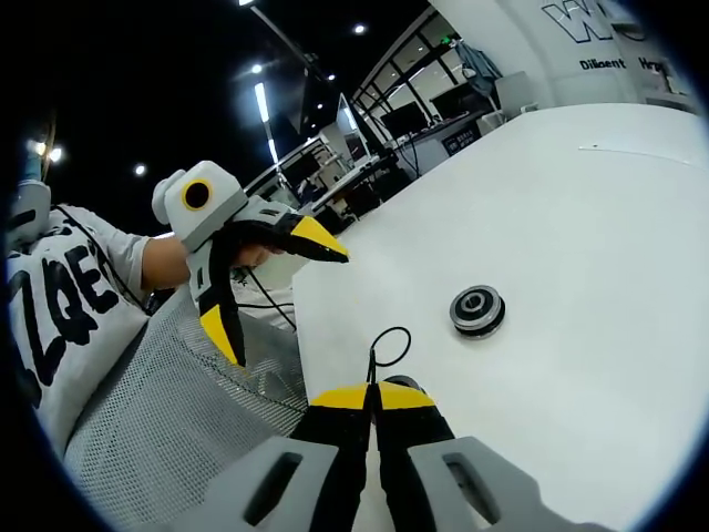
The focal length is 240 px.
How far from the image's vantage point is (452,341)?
17.1 centimetres

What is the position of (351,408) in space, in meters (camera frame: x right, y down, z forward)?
(-0.005, 0.051, 0.079)

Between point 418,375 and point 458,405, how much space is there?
4.4 cm

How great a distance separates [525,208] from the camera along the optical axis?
0.773ft

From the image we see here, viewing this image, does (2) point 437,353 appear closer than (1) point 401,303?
Yes

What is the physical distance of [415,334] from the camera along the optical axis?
0.665 feet

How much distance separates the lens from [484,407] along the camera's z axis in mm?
114

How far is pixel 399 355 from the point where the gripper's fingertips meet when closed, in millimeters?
74

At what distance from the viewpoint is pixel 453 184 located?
0.44 metres

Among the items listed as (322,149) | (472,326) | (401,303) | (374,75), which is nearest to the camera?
(472,326)

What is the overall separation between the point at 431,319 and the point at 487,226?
0.480 feet

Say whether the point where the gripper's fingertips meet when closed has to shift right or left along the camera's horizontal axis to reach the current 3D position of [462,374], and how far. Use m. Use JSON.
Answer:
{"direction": "right", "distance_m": 0.063}

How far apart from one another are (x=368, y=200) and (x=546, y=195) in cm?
291.2

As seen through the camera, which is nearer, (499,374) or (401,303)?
(499,374)

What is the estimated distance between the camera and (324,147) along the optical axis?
4.51 metres

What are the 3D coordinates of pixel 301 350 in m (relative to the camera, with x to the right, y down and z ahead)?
(-0.085, 0.103, 0.292)

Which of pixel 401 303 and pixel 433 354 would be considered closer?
pixel 433 354

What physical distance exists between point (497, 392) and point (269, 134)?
460.7cm

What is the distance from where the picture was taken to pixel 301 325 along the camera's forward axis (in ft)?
1.15

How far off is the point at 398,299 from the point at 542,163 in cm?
35.0

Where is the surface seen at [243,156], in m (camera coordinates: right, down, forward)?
(-2.347, -2.229, 3.642)

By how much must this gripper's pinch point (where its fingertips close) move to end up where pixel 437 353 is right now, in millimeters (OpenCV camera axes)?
(52, 1, 46)

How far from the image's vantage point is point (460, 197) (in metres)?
0.38

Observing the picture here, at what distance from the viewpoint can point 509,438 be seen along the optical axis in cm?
8.8

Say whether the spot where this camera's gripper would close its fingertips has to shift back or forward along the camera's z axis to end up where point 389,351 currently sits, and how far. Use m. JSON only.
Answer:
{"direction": "forward", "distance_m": 0.079}

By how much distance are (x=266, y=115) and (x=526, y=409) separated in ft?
13.31

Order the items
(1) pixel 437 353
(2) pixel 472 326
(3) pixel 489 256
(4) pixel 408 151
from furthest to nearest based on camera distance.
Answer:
(4) pixel 408 151, (3) pixel 489 256, (1) pixel 437 353, (2) pixel 472 326
